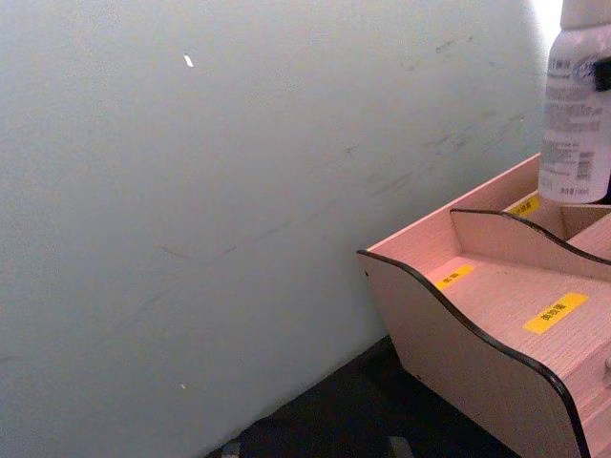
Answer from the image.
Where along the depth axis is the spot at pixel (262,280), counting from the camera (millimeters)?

446 millimeters

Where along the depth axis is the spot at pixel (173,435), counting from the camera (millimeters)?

438 millimeters

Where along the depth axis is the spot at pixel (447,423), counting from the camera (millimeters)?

390 millimeters

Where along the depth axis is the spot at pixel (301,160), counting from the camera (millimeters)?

440 millimeters

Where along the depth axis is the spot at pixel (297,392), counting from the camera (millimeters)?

484 millimeters

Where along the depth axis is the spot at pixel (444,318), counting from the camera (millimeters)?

321 millimeters

